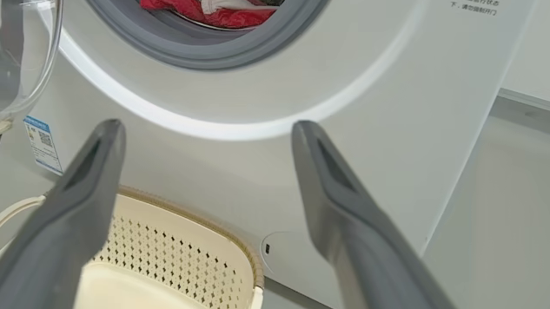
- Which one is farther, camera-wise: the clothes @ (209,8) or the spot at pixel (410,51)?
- the clothes @ (209,8)
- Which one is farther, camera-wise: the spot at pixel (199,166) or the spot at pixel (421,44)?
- the spot at pixel (199,166)
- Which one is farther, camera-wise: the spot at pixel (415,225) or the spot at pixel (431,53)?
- the spot at pixel (415,225)
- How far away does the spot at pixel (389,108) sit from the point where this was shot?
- 0.359 m
